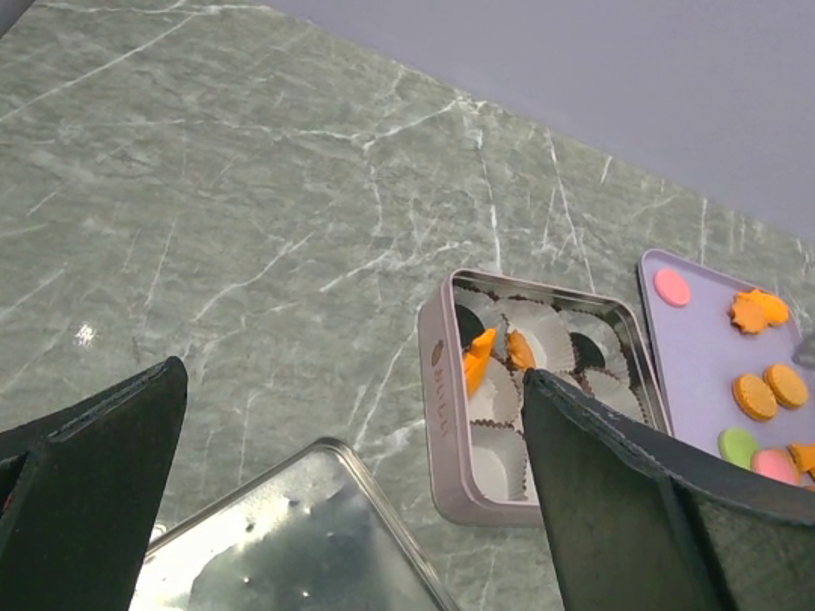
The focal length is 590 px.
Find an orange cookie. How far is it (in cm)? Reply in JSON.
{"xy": [755, 396], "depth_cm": 57.8}
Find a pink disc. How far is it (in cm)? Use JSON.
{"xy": [670, 285], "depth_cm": 63.1}
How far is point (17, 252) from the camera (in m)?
0.398
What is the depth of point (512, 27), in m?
0.628
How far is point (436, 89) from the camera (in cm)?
67.0
